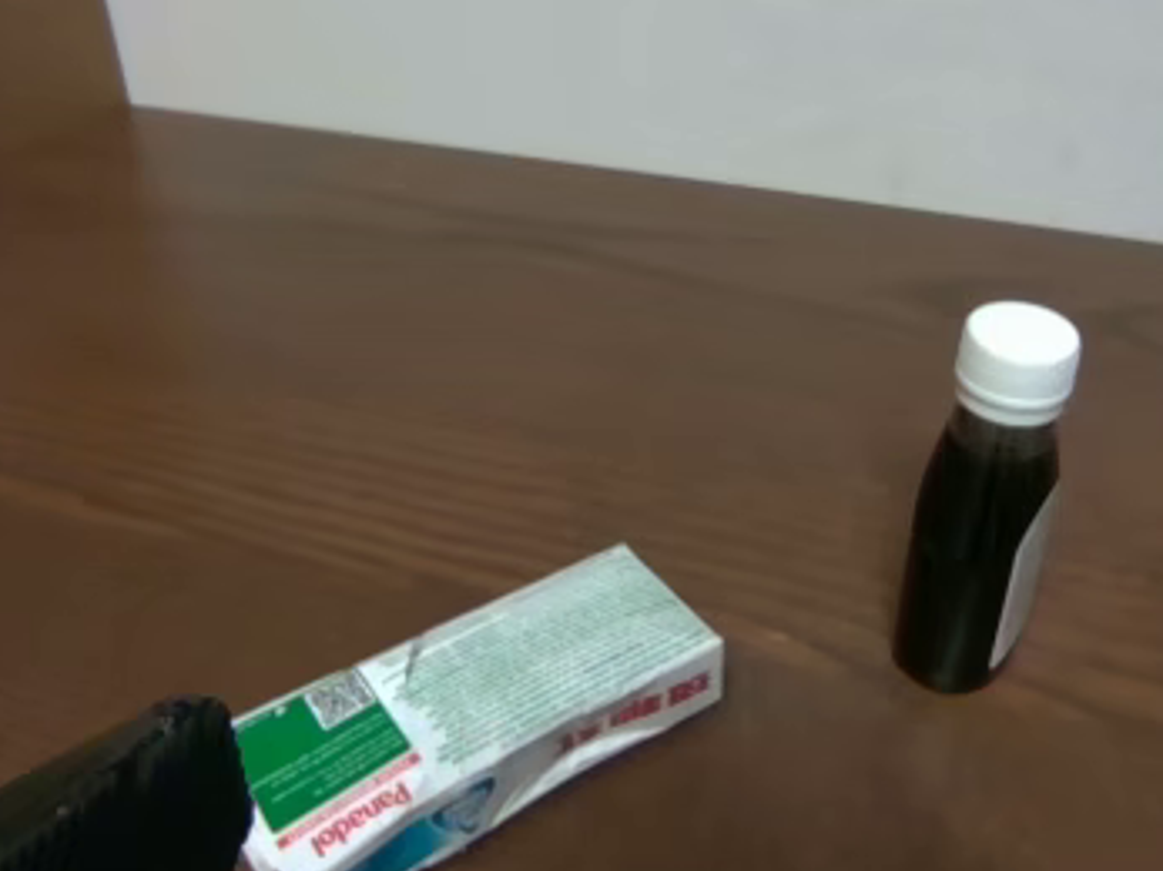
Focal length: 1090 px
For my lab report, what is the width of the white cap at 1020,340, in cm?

About 3 cm.

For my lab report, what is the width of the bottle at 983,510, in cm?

About 4 cm.

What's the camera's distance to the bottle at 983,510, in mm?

Depth: 287 mm.

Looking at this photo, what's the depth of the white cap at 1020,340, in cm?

Roughly 27 cm.

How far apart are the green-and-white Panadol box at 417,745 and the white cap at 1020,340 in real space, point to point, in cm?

About 18 cm, straight-line.

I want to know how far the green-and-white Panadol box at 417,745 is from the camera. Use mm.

The camera is 256 mm from the green-and-white Panadol box at 417,745.

